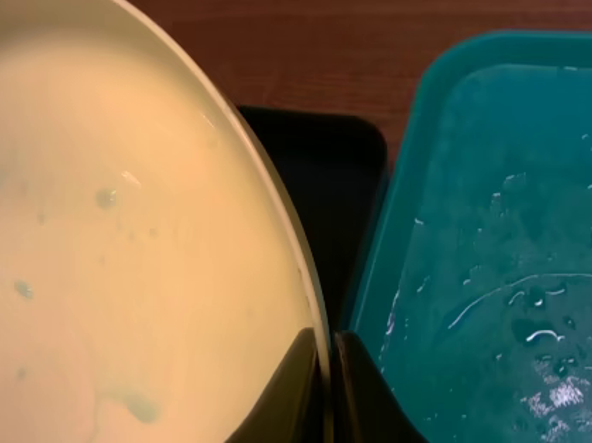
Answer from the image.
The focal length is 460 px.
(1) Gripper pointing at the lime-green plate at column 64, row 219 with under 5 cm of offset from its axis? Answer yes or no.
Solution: No
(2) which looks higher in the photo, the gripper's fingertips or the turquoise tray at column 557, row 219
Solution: The turquoise tray at column 557, row 219
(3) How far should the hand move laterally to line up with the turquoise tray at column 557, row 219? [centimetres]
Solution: 11.6 to the right
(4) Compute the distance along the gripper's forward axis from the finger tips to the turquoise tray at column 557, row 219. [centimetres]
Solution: 13.3
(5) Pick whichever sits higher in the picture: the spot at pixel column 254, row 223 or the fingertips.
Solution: The spot at pixel column 254, row 223
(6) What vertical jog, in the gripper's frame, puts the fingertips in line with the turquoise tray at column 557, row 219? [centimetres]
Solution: 4.0 down
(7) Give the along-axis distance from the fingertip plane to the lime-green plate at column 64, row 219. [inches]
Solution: 1.6
